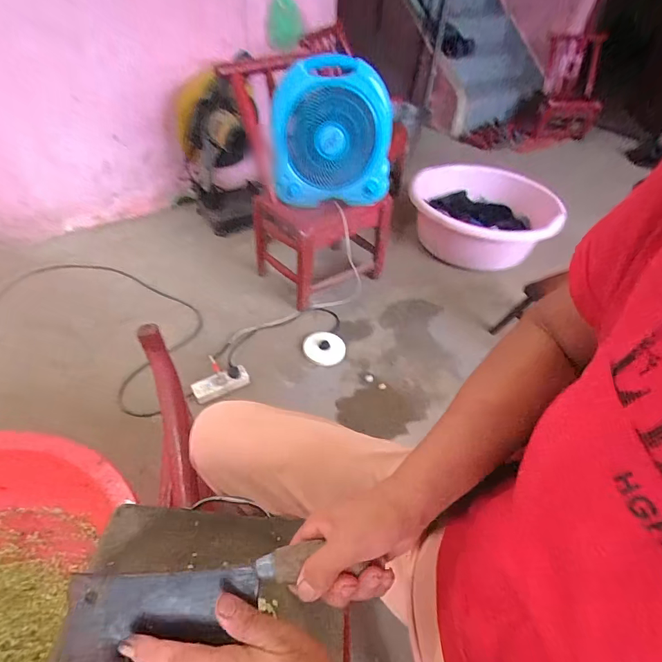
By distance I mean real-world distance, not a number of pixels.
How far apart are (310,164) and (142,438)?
2.893ft

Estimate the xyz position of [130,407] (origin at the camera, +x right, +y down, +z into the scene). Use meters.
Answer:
(-0.529, 0.201, 0.999)

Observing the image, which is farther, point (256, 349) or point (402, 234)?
point (402, 234)

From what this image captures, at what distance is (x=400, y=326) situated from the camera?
131.0 cm

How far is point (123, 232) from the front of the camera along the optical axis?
1.525 meters

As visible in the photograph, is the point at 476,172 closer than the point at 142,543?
No

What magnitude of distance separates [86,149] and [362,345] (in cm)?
120.5

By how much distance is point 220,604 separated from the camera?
0.935 feet

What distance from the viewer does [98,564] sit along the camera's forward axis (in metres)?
0.406

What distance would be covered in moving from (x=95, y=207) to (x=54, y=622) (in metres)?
1.395

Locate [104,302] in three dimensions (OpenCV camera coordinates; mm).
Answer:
(-766, -95, 1292)

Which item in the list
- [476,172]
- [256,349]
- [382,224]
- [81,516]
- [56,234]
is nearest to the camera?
[81,516]

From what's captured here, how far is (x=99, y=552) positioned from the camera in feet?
1.367

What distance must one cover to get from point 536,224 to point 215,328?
150.1 centimetres

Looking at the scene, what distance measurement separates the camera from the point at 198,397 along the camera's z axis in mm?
1008

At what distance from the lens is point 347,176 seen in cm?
121.5

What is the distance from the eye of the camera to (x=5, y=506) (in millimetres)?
792

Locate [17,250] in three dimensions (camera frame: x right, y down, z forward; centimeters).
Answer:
(-115.2, -29.4, 141.1)

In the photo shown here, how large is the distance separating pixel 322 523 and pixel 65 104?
157.5 centimetres

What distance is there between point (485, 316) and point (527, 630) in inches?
45.04

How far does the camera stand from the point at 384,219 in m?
1.336

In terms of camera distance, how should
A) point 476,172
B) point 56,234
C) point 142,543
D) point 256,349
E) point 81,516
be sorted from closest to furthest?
point 142,543, point 81,516, point 256,349, point 56,234, point 476,172

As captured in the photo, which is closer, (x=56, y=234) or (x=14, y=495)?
(x=14, y=495)
